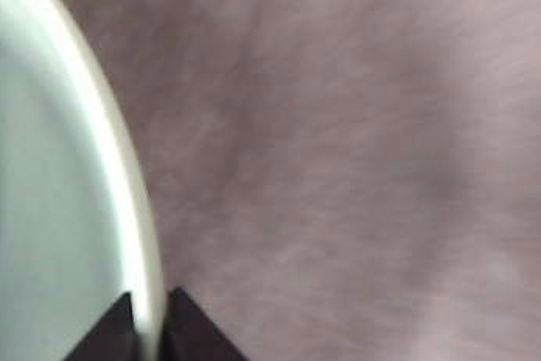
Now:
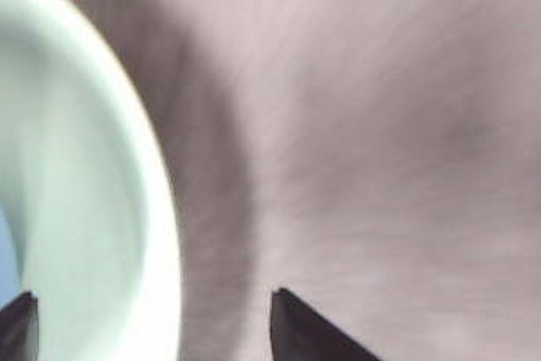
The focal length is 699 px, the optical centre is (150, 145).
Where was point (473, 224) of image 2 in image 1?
[516, 169]
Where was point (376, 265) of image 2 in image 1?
[423, 205]
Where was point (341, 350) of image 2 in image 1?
on the gripper
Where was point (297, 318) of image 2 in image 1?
on the gripper
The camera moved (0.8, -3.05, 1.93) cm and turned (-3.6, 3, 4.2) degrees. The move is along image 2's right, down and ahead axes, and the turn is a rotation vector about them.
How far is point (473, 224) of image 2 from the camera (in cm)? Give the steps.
In image 1: (516, 169)
Lens distortion: small
Without the rotation = (516, 169) rotated by (3.6, -3, -4.2) degrees = (470, 100)
Shift in y = 100 - 224 = -124 px
Pixels from centre = 100 - 145 = -45 px
Depth = (focal length × move down - pixels from centre × move ahead) / shift = (699 × (-3.05) - (-45) × 1.93) / (-124) = (-2131.95 - (-86.85)) / (-124) = -2045.1 / (-124) = 16.5 cm
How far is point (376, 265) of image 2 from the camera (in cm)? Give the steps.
In image 1: (423, 205)
Lens distortion: small
Without the rotation = (423, 205) rotated by (3.6, -3, -4.2) degrees = (383, 142)
Shift in y = 142 - 265 = -123 px
Pixels from centre = 142 - 145 = -3 px
Depth = (focal length × move down - pixels from centre × move ahead) / shift = (699 × (-3.05) - (-3) × 1.93) / (-123) = (-2131.95 - (-5.79)) / (-123) = -2126.16 / (-123) = 17.3 cm
